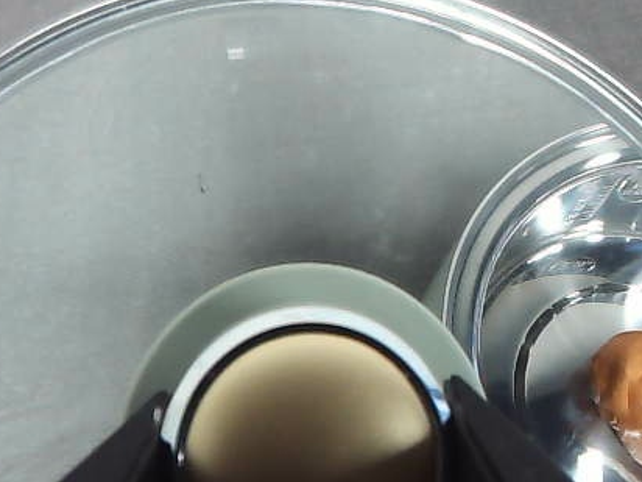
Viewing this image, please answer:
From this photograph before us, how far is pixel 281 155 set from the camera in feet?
1.604

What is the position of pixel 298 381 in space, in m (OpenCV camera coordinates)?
(-0.003, 0.021, 0.108)

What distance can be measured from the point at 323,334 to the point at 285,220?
367mm

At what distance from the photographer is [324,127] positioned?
0.493 m

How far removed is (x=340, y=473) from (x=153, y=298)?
36.7cm

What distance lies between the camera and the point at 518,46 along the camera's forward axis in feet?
0.608

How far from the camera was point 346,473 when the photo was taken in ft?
0.341

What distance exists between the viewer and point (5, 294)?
0.456 metres

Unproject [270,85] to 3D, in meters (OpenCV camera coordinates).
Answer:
(-0.036, -0.111, 0.504)

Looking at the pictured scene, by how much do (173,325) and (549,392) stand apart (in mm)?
311

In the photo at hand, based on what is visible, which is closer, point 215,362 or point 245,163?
point 215,362

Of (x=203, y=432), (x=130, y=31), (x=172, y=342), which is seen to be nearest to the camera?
(x=203, y=432)

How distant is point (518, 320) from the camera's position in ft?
1.309

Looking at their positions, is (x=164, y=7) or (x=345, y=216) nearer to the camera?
(x=164, y=7)

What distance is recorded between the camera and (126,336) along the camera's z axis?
0.444 meters

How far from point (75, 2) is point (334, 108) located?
9.21 inches

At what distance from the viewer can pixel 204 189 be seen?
0.486 meters

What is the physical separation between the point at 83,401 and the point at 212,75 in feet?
0.801

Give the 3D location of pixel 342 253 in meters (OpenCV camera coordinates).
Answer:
(0.014, 0.008, 0.466)

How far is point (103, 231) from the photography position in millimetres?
474

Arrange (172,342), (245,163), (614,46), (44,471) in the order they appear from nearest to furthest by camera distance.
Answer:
(172,342) < (44,471) < (245,163) < (614,46)

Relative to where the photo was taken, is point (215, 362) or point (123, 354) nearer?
point (215, 362)

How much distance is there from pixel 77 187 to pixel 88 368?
12.9 centimetres
